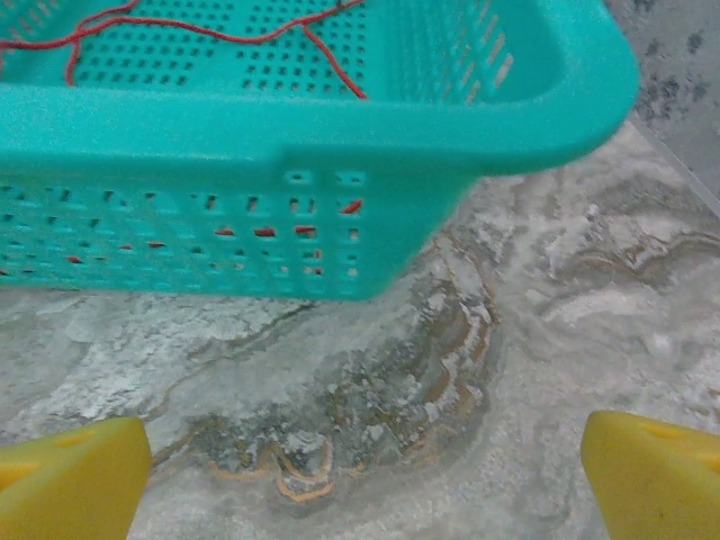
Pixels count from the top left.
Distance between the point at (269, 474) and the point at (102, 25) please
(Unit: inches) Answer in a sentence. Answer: The distance is about 10.5 inches.
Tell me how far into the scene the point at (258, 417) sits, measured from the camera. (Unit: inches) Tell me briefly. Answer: 5.6 inches or so.
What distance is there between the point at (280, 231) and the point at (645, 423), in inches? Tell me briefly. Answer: 3.5 inches or so.
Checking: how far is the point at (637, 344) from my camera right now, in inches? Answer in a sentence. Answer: The camera is 6.6 inches from the point at (637, 344).
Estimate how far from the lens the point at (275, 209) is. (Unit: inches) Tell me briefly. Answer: Roughly 4.1 inches from the viewpoint.
